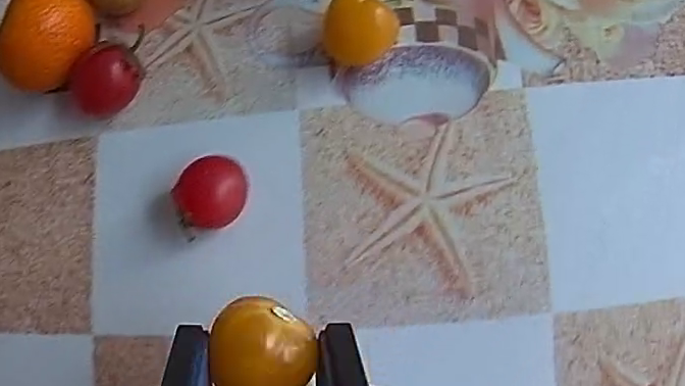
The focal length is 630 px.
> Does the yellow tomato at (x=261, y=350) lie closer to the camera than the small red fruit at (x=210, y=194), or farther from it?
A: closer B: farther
A: closer
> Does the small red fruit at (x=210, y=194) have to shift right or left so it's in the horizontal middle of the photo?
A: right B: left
A: right
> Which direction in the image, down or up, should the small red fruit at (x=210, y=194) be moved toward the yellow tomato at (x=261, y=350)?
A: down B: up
A: down
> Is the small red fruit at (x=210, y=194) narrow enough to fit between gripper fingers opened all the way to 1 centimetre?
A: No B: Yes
A: No
